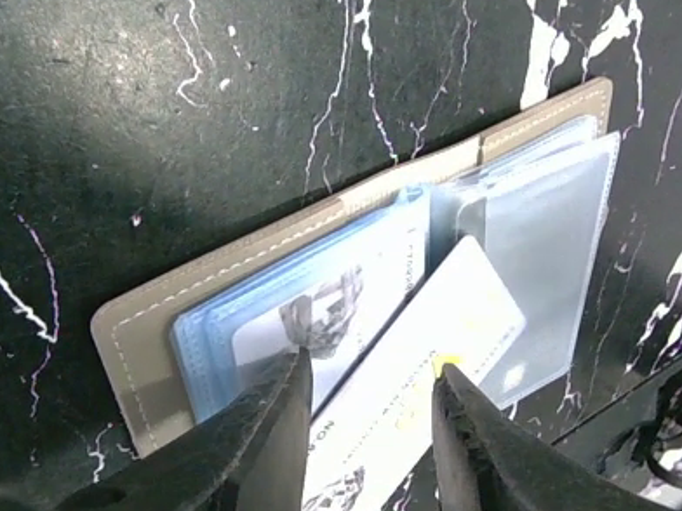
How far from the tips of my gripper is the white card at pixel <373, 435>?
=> 38 millimeters
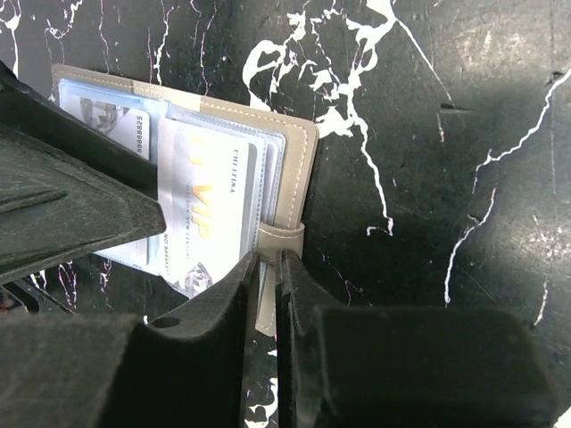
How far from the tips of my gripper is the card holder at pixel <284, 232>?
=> 13 millimeters
